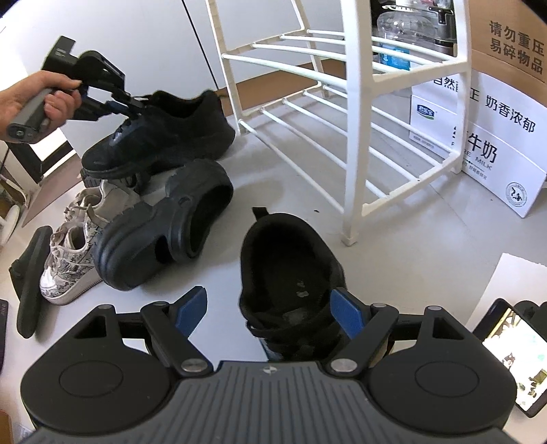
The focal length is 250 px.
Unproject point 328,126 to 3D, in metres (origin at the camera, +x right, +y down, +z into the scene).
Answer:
(0.110, -0.206, 0.460)

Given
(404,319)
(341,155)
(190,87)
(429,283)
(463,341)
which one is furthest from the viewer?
(190,87)

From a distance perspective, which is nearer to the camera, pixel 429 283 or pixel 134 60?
pixel 429 283

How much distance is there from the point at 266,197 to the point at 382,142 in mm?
224

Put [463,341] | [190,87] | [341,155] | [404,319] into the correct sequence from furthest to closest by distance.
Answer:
[190,87], [341,155], [404,319], [463,341]

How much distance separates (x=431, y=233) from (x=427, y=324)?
27.1cm

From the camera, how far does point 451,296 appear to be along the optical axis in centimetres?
23.8

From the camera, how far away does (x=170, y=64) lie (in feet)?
1.665

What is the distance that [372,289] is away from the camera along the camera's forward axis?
28.1 cm

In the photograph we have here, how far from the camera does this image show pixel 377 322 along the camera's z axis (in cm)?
7.4

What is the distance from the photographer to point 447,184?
0.310m

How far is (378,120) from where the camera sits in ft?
1.382

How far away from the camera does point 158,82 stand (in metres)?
0.537

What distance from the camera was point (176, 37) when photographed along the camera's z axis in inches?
17.86

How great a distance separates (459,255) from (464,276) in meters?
0.028

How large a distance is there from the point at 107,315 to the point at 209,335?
0.271m

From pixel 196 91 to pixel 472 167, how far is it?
660 millimetres

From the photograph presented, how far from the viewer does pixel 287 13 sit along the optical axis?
462 mm

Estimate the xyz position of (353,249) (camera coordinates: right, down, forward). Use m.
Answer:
(0.105, 0.024, 0.315)

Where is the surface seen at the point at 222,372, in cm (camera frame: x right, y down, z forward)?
(-1.1, 3.2, 5.0)

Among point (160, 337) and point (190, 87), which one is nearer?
point (160, 337)

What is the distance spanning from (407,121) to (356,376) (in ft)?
1.589

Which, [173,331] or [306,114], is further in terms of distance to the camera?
[306,114]
